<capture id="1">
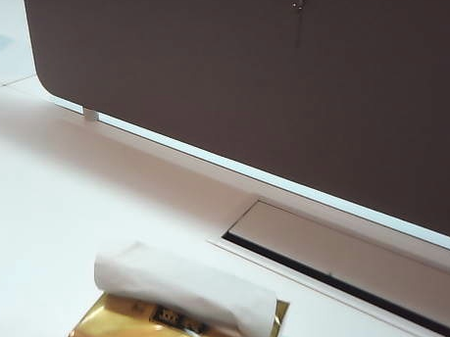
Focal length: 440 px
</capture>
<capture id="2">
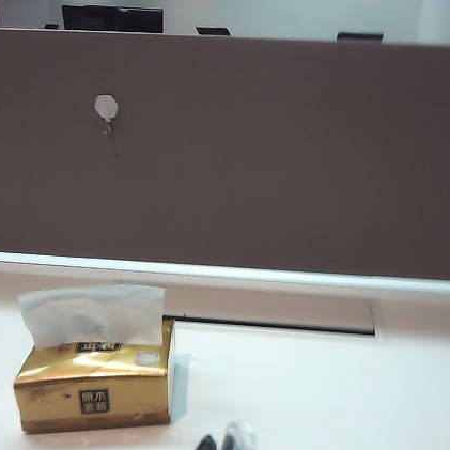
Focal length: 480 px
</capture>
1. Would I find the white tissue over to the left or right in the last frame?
left
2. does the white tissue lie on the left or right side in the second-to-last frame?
left
